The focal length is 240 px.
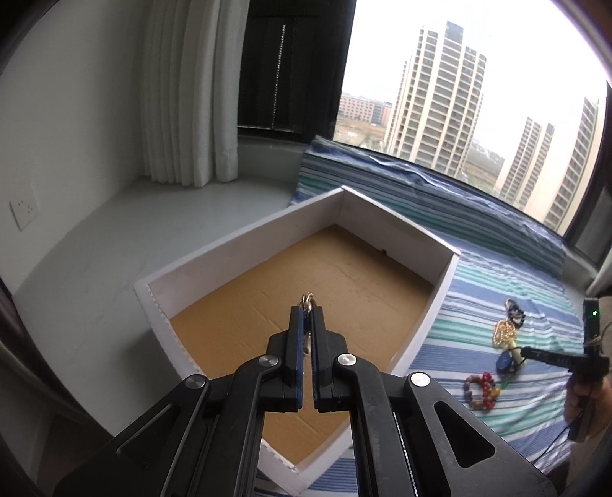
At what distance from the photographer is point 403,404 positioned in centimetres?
6.2

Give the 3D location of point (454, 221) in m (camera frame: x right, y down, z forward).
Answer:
(0.483, -0.100, 0.641)

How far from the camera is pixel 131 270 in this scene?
0.397m

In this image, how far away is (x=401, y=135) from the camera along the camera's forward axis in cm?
70.8

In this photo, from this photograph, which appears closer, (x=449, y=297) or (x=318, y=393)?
(x=318, y=393)

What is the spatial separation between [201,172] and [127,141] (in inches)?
13.07

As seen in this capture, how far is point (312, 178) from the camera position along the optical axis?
69.0cm

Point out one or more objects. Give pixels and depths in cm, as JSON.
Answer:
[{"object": "open white box", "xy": [245, 239], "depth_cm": 38.1}]

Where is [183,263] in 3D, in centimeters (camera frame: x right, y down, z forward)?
(-17.1, 1.6, 30.5)

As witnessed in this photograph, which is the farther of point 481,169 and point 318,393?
point 481,169

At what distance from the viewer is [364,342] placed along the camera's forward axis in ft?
1.154

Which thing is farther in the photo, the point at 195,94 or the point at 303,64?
the point at 303,64

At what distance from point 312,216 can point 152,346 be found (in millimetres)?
399

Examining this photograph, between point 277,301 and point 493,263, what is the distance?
2.207 feet

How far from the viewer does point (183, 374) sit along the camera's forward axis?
0.618ft

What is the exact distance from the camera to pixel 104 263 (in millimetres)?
395

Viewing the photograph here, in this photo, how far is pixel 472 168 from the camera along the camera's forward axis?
27.22 inches

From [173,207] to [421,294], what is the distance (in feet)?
2.173
